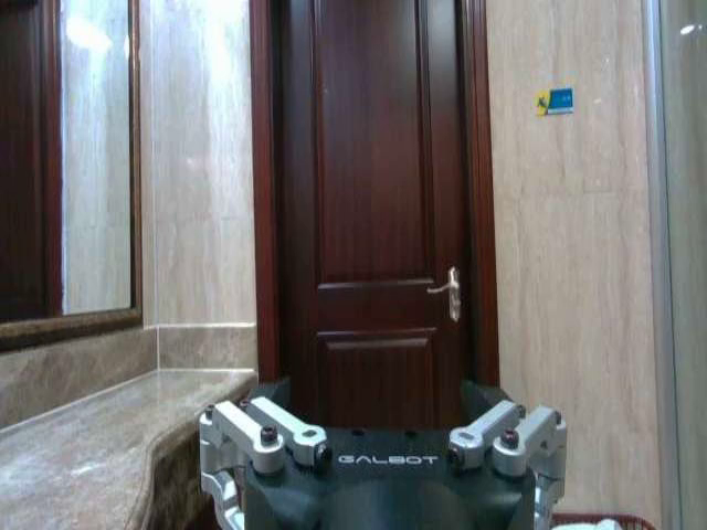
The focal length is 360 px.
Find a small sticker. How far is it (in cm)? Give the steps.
Position in the image: (550, 102)
Endpoints: (536, 103), (572, 100)
Apparent size = √((572 − 536)² + (103 − 100)²) = 36 px
Actual size ≈ 12.2 cm
Depth = focal length × actual size ÷ apparent size = 360 × 12.2 ÷ 36 = 122.0 cm
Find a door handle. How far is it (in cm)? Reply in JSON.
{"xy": [453, 286], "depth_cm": 130.1}
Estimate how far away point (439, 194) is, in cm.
134.0
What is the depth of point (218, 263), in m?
1.288
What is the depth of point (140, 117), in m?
1.256
